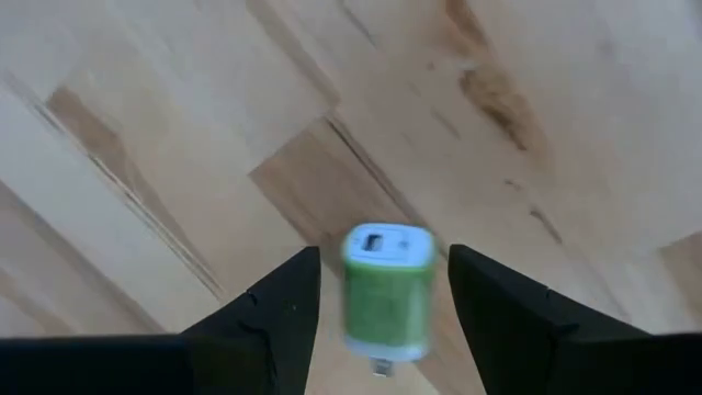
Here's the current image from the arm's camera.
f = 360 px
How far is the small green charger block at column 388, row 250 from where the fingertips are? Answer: ~6 mm
